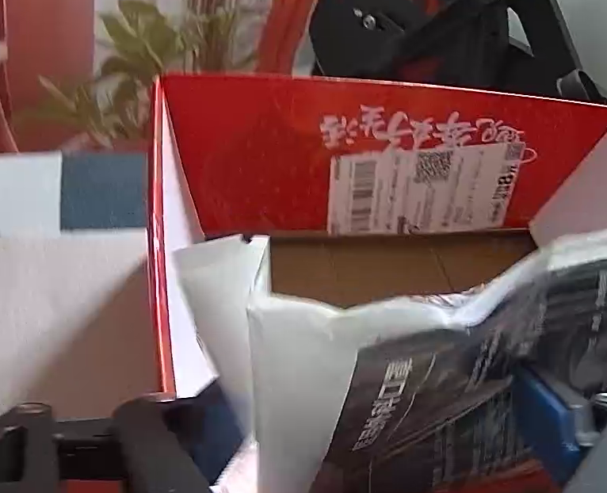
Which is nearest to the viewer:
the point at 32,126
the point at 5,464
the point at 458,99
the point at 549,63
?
the point at 5,464

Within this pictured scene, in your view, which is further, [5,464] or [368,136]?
[368,136]

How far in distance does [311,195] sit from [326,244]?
43 millimetres

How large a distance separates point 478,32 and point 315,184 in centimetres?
68.4

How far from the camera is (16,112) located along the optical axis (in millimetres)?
603

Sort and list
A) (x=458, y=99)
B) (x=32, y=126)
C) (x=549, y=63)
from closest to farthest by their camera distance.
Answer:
(x=458, y=99) < (x=32, y=126) < (x=549, y=63)

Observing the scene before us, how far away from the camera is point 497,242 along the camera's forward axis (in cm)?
38.9

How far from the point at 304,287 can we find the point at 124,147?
19.16 inches

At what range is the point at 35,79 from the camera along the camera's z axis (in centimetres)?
59.4

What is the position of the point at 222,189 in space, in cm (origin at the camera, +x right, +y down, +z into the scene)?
(-4.4, -3.1, 32.1)

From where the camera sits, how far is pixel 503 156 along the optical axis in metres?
0.34

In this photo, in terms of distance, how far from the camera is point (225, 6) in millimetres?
709

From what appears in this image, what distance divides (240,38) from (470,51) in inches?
15.16

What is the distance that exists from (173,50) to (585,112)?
0.53 metres

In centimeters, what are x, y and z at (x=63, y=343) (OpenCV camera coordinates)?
(-12.8, 5.1, 29.3)

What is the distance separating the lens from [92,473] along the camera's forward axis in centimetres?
9.1

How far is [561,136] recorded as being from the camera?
0.34 metres

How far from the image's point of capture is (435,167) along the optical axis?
13.16 inches

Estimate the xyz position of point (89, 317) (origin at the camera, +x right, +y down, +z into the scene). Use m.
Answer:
(-0.117, 0.038, 0.308)

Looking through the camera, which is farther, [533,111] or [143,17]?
[143,17]

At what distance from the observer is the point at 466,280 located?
0.36 meters

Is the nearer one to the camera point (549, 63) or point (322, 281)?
point (322, 281)

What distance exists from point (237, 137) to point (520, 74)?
2.431ft
